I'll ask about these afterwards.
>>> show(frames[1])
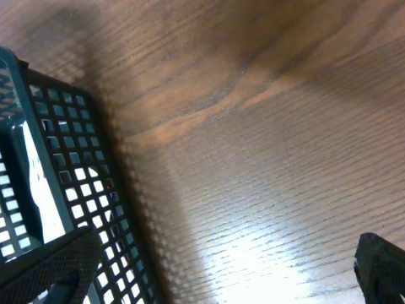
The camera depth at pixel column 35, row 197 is 261 mm.
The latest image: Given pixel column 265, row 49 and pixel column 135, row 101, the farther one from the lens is pixel column 135, row 101.
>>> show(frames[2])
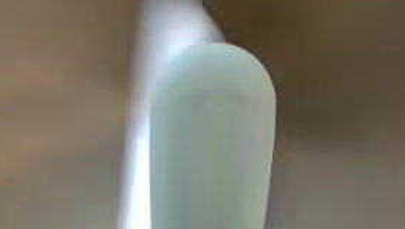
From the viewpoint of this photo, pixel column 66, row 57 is 207 mm away.
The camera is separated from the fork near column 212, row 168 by 86 mm.
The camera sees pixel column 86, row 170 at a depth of 202 mm.
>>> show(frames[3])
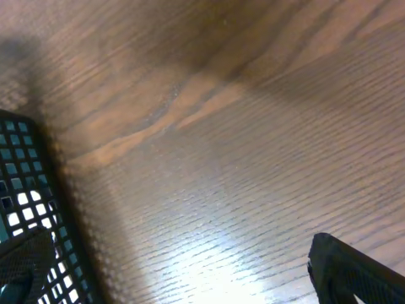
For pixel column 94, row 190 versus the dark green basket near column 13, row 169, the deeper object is pixel column 94, row 190.
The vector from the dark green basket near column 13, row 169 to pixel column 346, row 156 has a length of 251 mm.
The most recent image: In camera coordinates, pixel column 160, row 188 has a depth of 234 mm.
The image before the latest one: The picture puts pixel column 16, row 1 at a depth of 212 mm.
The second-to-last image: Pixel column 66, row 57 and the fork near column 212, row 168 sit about 139 mm from each other.
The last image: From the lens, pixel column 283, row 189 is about 220 mm away.
